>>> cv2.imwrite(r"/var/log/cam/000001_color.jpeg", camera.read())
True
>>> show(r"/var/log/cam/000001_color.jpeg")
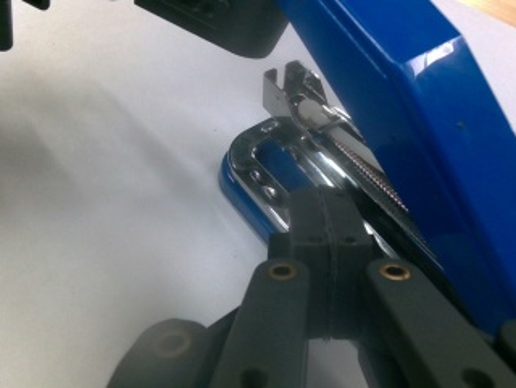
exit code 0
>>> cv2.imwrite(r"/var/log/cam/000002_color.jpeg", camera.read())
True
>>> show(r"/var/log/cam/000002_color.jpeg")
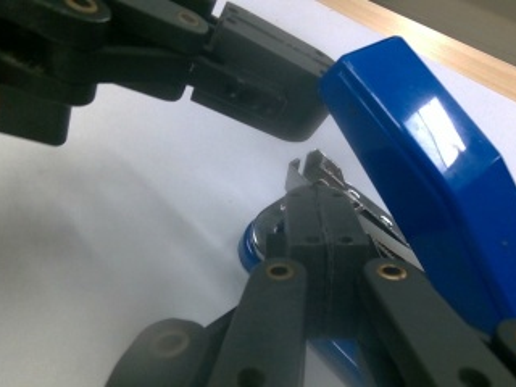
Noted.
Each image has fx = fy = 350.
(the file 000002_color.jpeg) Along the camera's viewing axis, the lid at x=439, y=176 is 7.7 centimetres out.
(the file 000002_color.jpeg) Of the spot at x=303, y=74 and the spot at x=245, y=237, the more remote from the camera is the spot at x=245, y=237.
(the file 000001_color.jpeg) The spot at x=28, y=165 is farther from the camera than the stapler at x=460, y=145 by 8.1 centimetres.
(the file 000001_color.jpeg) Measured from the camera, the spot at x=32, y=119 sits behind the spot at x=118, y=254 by 4.2 centimetres.
